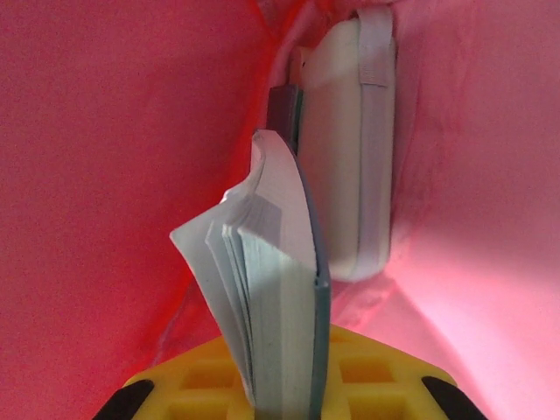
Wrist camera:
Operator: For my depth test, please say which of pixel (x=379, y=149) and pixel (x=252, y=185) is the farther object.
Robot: pixel (x=379, y=149)
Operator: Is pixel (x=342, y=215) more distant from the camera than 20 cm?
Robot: No.
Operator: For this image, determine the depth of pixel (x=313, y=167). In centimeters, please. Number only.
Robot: 13.7
